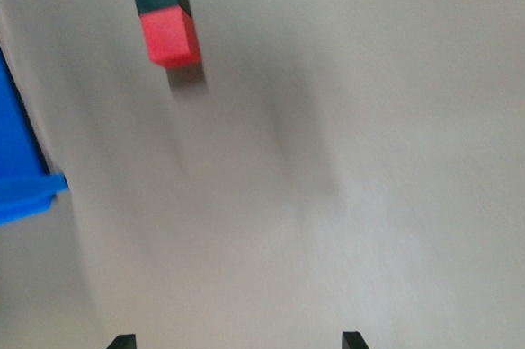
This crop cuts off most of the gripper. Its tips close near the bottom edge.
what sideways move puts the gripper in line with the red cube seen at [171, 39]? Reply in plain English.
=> Taken left-right from the claw, the red cube seen at [171, 39] is located 5.9cm left.
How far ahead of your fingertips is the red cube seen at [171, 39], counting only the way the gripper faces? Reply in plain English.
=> The red cube seen at [171, 39] lies ahead of the gripper tips, along the gripper axis, by 12.6cm.
